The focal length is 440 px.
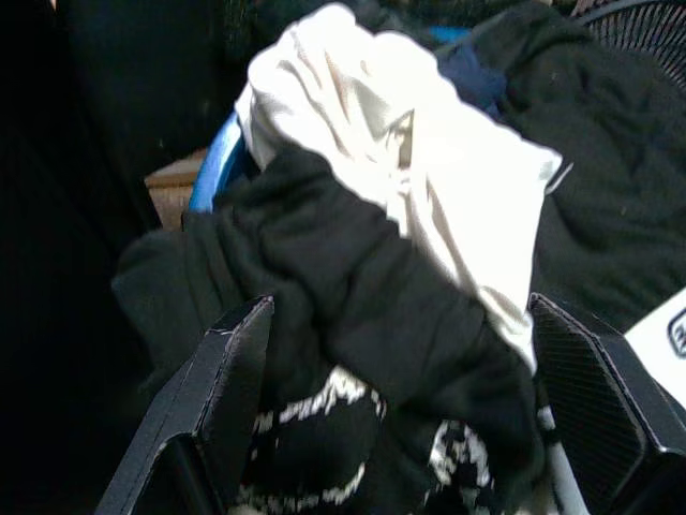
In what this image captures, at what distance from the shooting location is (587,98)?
216 millimetres

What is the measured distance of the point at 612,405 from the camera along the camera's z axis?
7.3 cm

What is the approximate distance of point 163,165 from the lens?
35.5 cm

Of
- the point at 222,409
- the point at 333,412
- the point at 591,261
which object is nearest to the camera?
the point at 222,409

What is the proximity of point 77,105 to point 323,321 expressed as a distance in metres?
0.271

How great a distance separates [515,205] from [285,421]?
0.101 m

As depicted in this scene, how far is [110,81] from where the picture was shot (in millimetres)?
291

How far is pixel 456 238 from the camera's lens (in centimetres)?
13.8

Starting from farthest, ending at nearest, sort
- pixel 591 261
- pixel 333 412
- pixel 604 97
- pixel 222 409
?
pixel 604 97 → pixel 591 261 → pixel 333 412 → pixel 222 409

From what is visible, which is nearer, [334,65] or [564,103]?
[334,65]

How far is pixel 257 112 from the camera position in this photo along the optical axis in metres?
0.192

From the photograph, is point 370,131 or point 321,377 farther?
point 370,131

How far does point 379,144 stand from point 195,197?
95 mm

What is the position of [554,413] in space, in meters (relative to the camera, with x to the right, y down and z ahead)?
(0.044, 0.035, 0.096)

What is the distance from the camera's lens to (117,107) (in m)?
0.305

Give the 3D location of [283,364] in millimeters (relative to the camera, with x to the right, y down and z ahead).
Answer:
(-20, 30, 121)

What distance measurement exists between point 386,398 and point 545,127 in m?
0.134

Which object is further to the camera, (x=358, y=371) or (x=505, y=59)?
(x=505, y=59)

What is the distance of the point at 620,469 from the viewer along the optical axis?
0.228 feet

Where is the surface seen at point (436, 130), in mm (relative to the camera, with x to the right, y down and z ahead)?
(30, -46, 158)

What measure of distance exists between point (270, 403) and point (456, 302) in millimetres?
62

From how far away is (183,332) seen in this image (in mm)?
130
